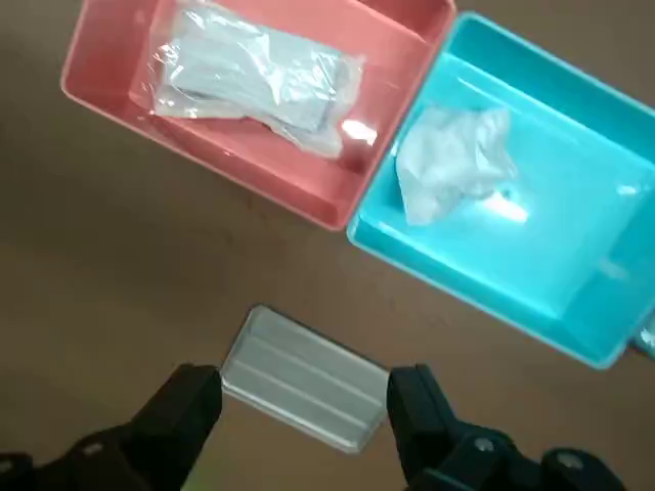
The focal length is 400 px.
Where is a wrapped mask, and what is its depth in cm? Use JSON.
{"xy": [256, 77], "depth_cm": 45.0}
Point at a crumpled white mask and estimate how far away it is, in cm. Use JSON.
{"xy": [450, 165], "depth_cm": 42.1}
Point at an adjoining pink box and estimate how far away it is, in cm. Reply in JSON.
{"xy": [119, 77], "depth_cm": 43.4}
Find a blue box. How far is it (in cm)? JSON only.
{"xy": [573, 267], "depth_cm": 47.7}
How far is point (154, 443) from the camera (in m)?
0.094
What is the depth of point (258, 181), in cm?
45.3
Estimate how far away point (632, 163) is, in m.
0.445
